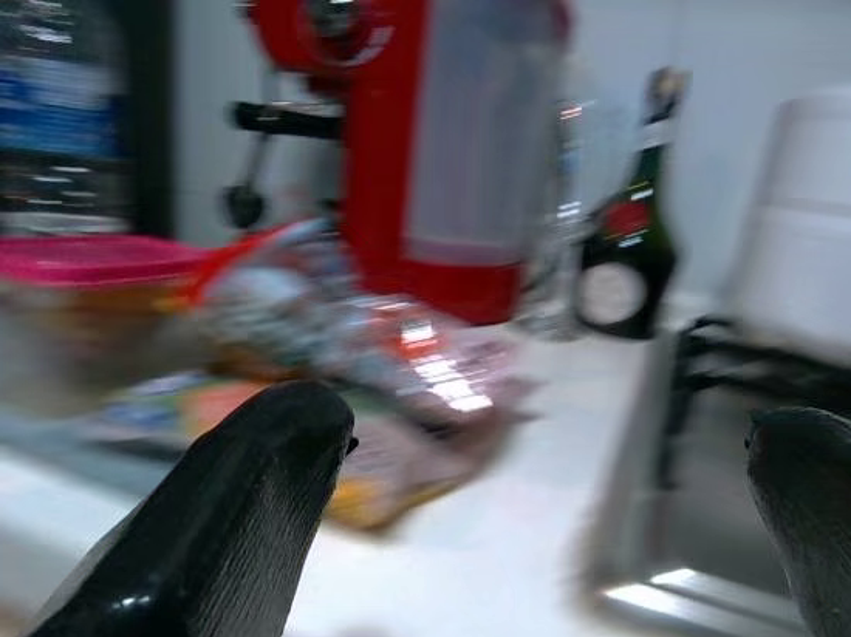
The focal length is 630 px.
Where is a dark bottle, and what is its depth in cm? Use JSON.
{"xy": [627, 254], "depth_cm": 55.6}
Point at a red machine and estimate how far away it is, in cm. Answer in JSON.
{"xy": [444, 84], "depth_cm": 47.4}
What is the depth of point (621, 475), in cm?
27.8
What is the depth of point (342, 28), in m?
0.468
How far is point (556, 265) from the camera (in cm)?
56.8
